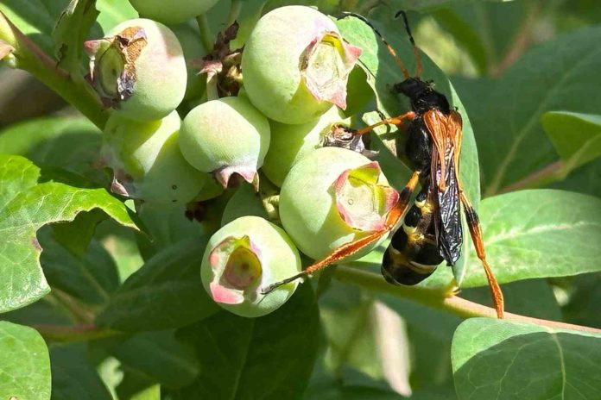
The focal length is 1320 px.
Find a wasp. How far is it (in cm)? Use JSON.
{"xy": [433, 179], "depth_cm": 14.0}
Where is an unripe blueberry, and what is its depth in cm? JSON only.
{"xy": [296, 65], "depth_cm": 11.7}
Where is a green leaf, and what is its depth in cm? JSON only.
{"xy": [399, 103], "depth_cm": 13.9}
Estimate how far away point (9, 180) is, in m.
0.132
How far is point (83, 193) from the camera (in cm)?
12.9
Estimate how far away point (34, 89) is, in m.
0.168
